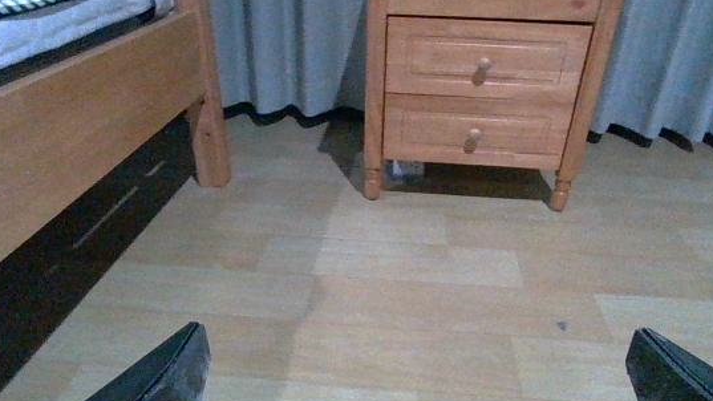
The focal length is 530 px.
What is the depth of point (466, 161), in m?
1.098
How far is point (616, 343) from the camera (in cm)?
81.1
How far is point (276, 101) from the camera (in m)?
1.390
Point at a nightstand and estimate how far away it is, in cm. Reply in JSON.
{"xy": [489, 39], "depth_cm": 96.4}
